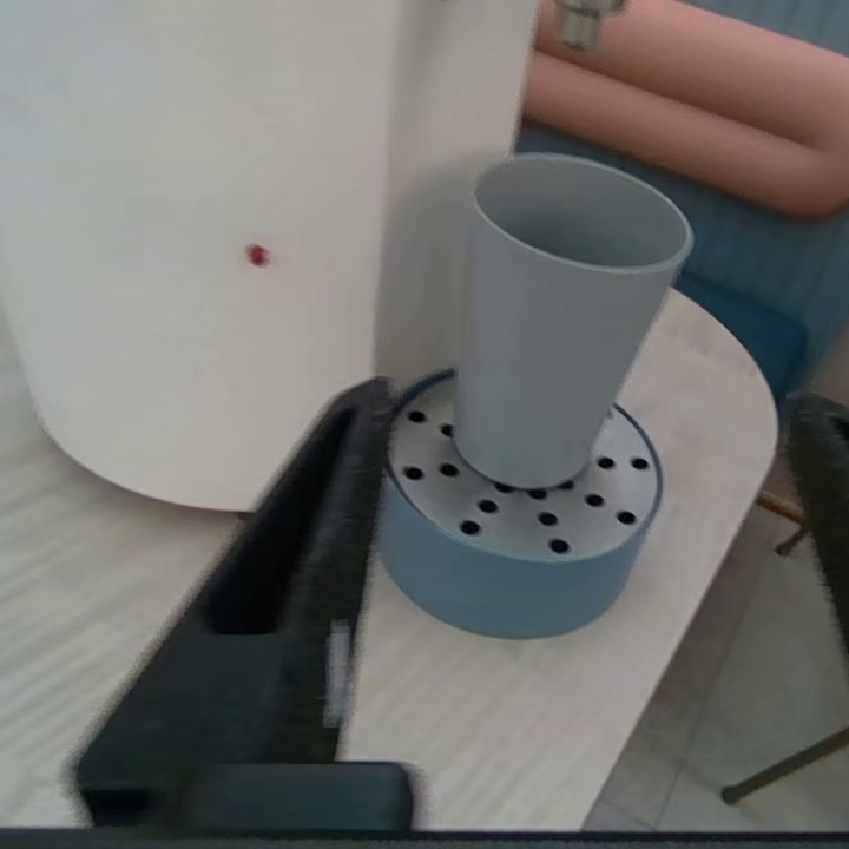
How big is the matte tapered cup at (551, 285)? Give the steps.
Real span ≈ 12.5 cm
Opposite edges: (468, 462), (607, 168)
Span in the image = √((607 − 468)² + (462 − 168)²) = 325 px
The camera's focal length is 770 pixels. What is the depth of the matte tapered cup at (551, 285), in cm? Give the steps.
Distance from the camera = focal length × real span / span in the image = 770 × 12.5 / 325 = 29.6 cm
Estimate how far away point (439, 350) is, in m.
0.34
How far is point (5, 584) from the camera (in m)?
0.29
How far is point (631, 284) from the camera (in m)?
0.24
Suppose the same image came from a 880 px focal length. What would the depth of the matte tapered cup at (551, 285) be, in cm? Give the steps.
Distance from the camera = focal length × real span / span in the image = 880 × 12.5 / 325 = 33.8 cm
